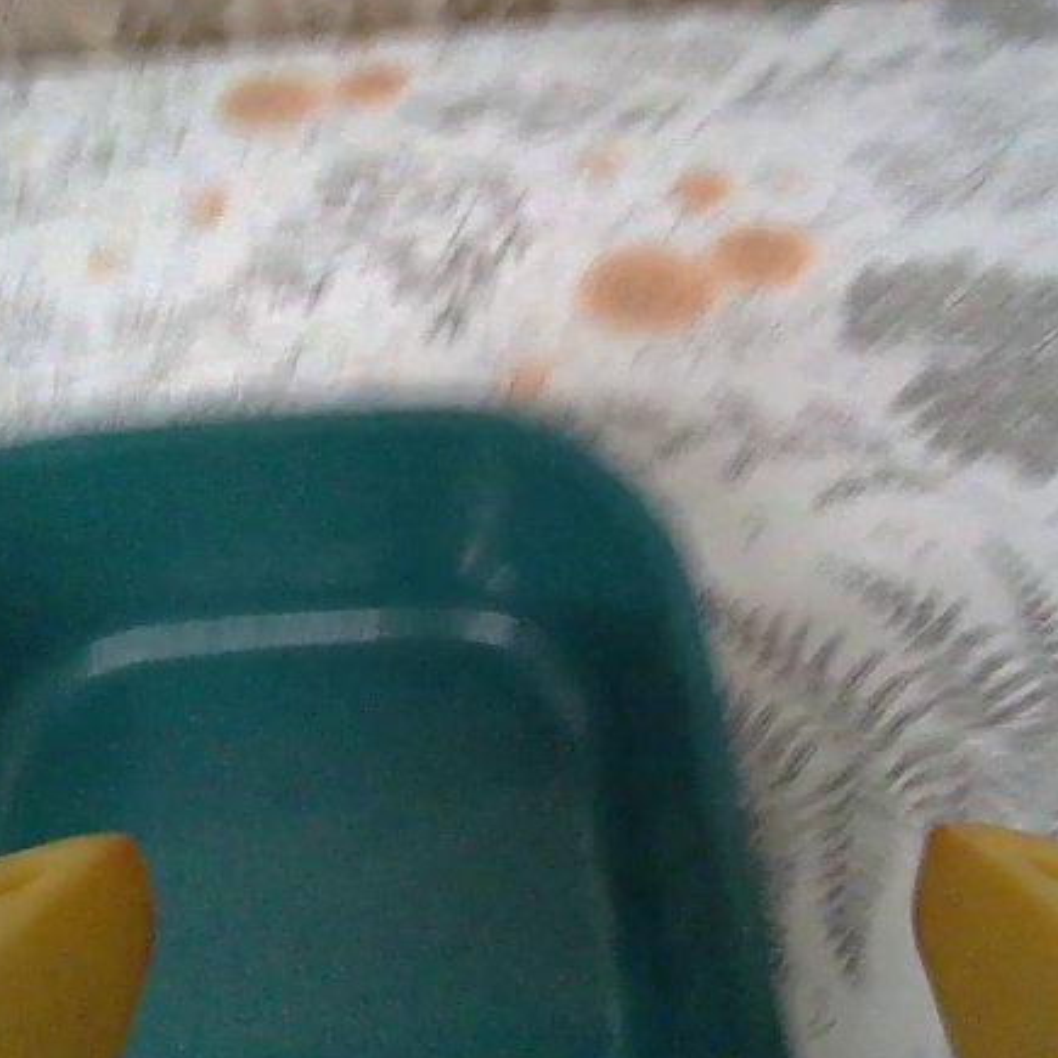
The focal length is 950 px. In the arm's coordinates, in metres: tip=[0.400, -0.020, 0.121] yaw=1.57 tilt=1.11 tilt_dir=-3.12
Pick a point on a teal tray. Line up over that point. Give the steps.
Teal tray: pixel (366, 662)
Where the gripper would land: (555, 1055)
Error right in the image ≈ -0.041 m
Error up in the image ≈ 0.080 m
Image right, in the arm's axes = (cos(yaw), sin(yaw)) = (cos(1.57), sin(1.57)) = (0.001, 1.000)
Image up, in the arm's axes = (-sin(yaw), cos(yaw)) = (-1.000, 0.001)
Move = error right × image right + error up × image up = -0.041 × (0.001, 1.000) + 0.080 × (-1.000, 0.001) = (-0.080, -0.041) m
New position = tip + move = (0.400, -0.020) + (-0.080, -0.041) = (0.320, -0.061) m
Distance to move = √((-0.080)² + (-0.041)²) = 0.090 m
Already lined up (within 0.02 m)? 0.090 ≥ 0.02, so no
